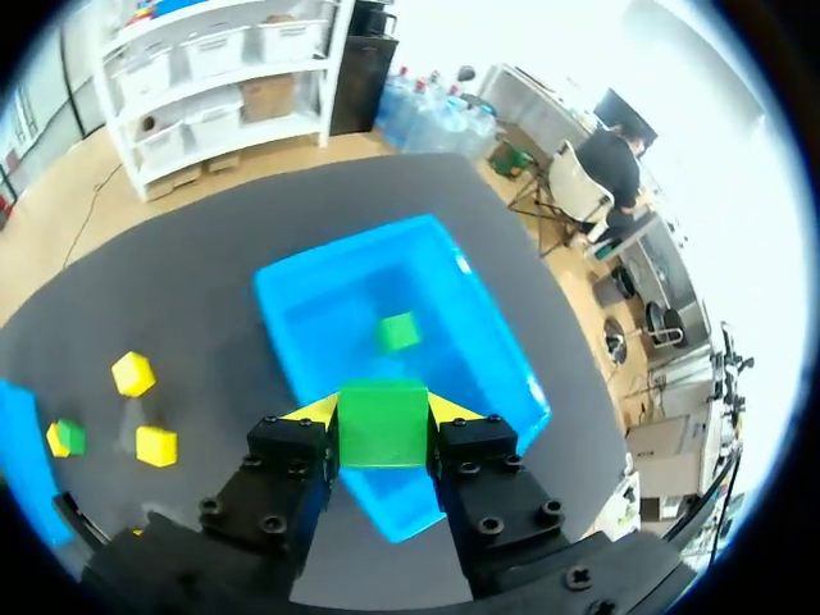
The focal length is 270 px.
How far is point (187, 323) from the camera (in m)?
0.21
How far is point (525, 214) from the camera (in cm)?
157.0
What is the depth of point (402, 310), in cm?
27.7
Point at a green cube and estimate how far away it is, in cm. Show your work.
Position in the image: (397, 329)
Endpoints: (380, 337), (416, 327)
Size in the image = √((416 - 380)² + (337 - 327)²) = 37 px
Actual size ≈ 3.3 cm
Distance = focal length · actual size / size in the image = 270 · 3.3 / 37 = 24.1 cm
